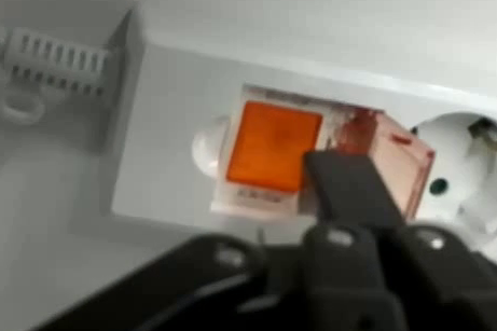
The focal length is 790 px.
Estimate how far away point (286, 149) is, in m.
0.200
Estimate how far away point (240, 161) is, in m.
0.199
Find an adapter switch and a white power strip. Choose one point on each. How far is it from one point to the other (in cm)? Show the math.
Adapter switch: at (275, 145), depth: about 19.9 cm
White power strip: at (163, 155), depth: about 19.4 cm
Difference across the image: about 2.8 cm
Depth difference = 19.9 - 19.4 = 0.5 cm
Total distance = sqrt(difference across the image^2 + depth difference^2) = sqrt(2.8^2 + 0.5^2) = 2.8 cm
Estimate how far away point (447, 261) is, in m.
0.122
